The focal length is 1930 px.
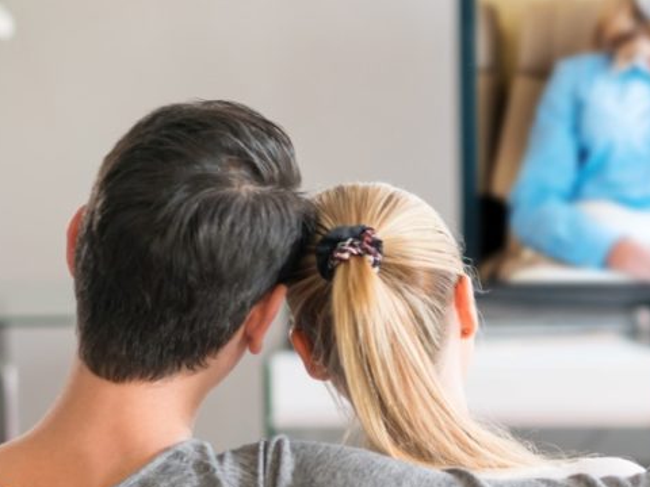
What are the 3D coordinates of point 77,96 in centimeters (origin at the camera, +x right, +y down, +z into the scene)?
(-52, -31, 418)

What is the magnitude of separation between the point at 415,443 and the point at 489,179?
2324 millimetres

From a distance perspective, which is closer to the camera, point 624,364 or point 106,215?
point 106,215

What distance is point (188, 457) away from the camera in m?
1.41

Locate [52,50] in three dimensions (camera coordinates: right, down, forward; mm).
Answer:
(-578, -409, 4186)

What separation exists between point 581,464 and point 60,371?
2864 mm

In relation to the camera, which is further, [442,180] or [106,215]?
[442,180]

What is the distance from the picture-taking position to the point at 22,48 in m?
4.19

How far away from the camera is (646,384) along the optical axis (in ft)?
12.0

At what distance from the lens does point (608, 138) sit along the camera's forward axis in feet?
12.3

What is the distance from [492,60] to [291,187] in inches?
90.9

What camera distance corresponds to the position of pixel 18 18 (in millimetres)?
4187

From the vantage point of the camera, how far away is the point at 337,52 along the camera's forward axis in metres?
4.11

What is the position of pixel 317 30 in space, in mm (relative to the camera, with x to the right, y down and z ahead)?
(-14, -449, 4111)

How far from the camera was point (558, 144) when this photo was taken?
12.4ft

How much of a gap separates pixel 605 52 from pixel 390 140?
57 centimetres

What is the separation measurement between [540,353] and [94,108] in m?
1.13

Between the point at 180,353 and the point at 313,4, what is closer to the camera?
the point at 180,353

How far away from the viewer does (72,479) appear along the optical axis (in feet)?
4.78

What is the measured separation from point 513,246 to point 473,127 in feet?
0.83

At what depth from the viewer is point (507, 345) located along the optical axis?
378cm
